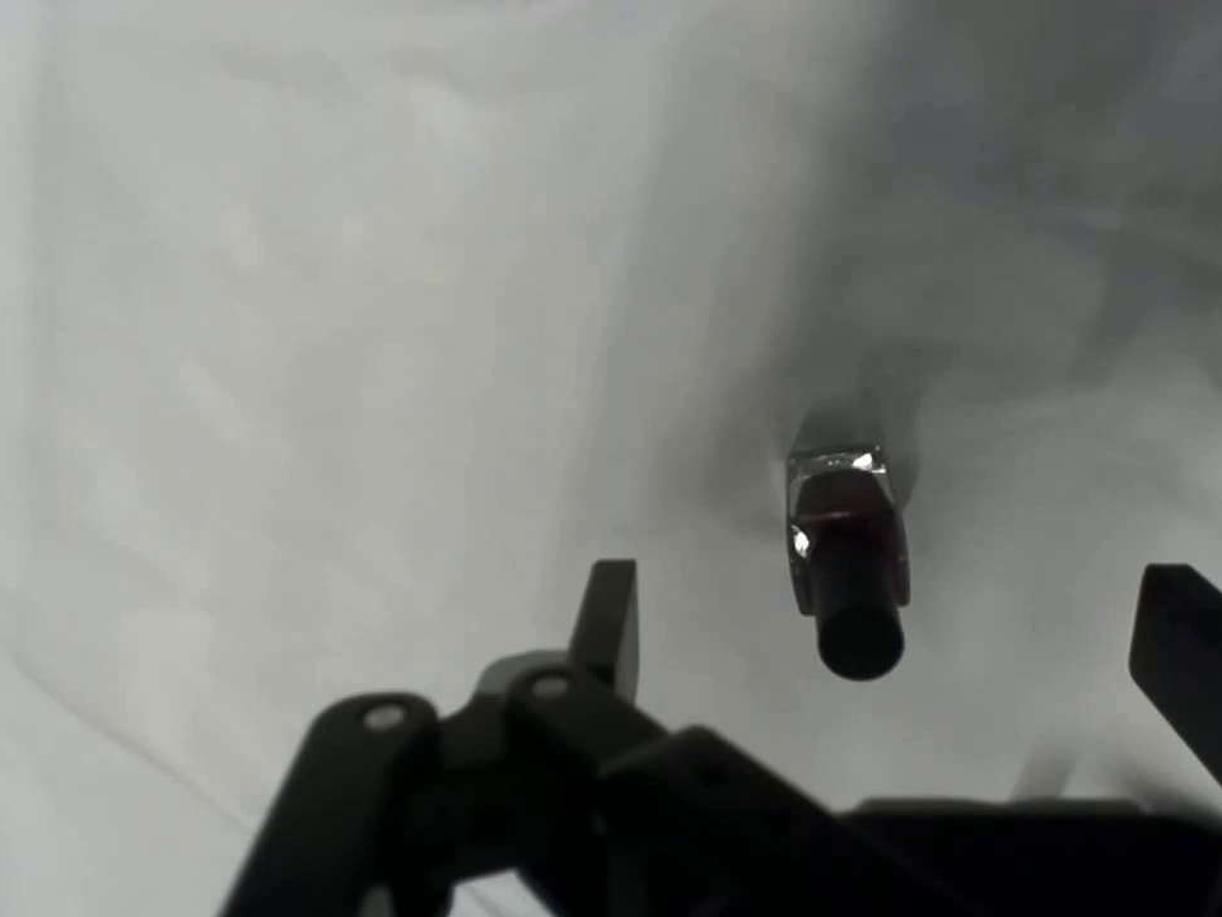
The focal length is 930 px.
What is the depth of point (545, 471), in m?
0.262
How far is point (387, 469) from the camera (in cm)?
26.5
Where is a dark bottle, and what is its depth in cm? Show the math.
Position in the image: (842, 497)
Opposite edges: (787, 552), (907, 544)
Size in the image = sqrt((907 - 787)^2 + (552 - 544)^2) = 120 px
True size: about 2.7 cm
Depth = focal length * true size / size in the image = 930 * 2.7 / 120 = 20.9 cm
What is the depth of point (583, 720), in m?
0.109
